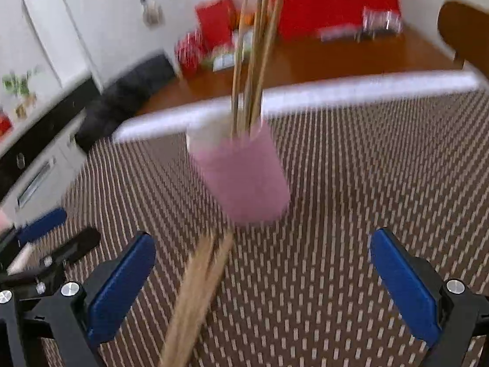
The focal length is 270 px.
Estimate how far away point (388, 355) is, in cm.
14.6
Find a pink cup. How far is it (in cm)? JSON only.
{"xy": [241, 170], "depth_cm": 24.4}
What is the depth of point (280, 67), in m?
0.652
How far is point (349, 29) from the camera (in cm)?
73.8
